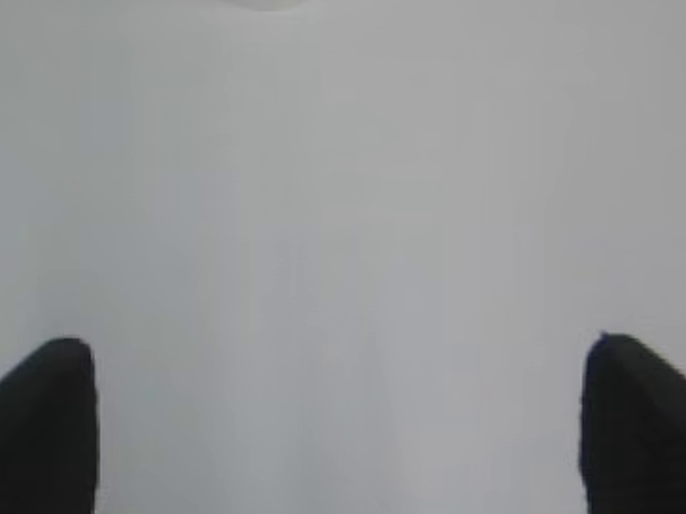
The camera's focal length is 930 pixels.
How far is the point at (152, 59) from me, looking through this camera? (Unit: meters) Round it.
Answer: 0.48 meters from the camera.
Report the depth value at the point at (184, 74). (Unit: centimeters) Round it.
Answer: Somewhere near 47 centimeters.
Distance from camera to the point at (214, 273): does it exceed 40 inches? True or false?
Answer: False
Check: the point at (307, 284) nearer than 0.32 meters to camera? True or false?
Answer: False
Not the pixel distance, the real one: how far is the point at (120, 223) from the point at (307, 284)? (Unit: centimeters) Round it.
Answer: Roughly 9 centimeters in a straight line.
